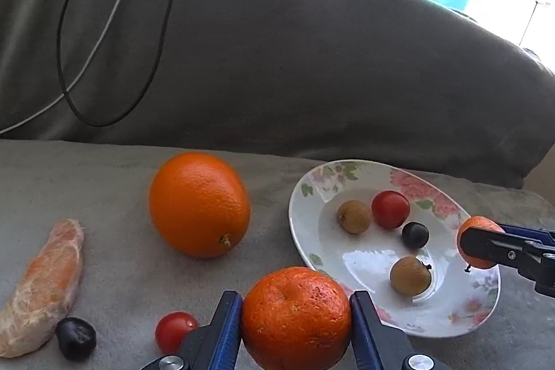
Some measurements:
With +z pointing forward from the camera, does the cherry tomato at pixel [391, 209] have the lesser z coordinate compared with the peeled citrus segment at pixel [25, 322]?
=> no
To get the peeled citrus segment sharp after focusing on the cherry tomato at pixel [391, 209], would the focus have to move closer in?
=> yes
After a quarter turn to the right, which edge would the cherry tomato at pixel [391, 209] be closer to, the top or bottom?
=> bottom
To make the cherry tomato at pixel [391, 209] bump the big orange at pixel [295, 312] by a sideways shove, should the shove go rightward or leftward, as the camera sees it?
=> leftward
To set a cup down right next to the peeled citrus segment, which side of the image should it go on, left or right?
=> left
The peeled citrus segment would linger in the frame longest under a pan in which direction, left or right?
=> left
